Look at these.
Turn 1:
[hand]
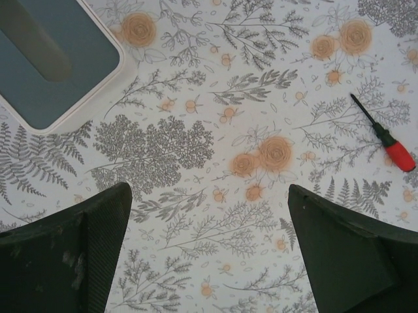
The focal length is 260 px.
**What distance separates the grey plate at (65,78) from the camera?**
about 9.6 in

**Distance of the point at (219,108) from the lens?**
about 12.3 in

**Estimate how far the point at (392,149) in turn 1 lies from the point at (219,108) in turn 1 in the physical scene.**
about 8.8 in

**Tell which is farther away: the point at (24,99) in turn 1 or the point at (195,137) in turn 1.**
the point at (195,137) in turn 1

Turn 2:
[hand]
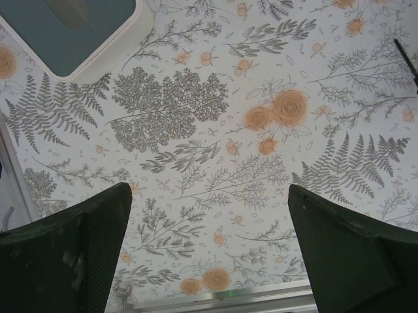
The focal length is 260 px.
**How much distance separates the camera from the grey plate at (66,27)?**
about 9.9 in

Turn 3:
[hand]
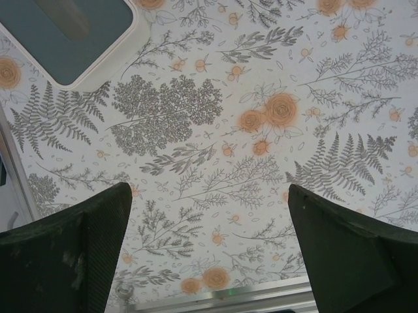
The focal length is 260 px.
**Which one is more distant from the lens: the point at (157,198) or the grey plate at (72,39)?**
the point at (157,198)

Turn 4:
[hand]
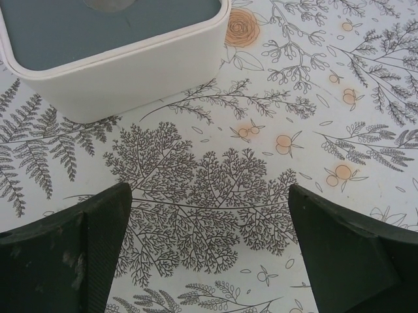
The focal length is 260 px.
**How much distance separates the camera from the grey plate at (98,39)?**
about 5.2 in

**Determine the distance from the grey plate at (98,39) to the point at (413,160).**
about 9.0 in

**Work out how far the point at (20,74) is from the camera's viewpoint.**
about 4.9 in

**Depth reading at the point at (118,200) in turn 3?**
about 4.9 in

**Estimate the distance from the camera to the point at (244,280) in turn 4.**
about 6.4 in

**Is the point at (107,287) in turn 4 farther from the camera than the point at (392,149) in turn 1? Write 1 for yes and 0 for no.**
0

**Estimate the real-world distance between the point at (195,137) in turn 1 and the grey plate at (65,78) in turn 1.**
about 5.9 in

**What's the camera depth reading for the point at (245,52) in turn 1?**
about 12.1 in

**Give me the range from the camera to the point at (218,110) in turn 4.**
about 7.5 in

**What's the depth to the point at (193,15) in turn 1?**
about 11.7 in

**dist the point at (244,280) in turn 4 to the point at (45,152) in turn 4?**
about 6.3 in

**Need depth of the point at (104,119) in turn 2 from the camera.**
about 13.0 in

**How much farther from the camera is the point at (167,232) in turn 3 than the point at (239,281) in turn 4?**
8.5 in

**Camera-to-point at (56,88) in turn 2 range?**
about 12.7 in

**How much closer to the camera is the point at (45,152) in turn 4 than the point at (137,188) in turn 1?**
5.7 in

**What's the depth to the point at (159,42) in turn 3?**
about 12.8 in

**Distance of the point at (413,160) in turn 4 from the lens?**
about 7.5 in

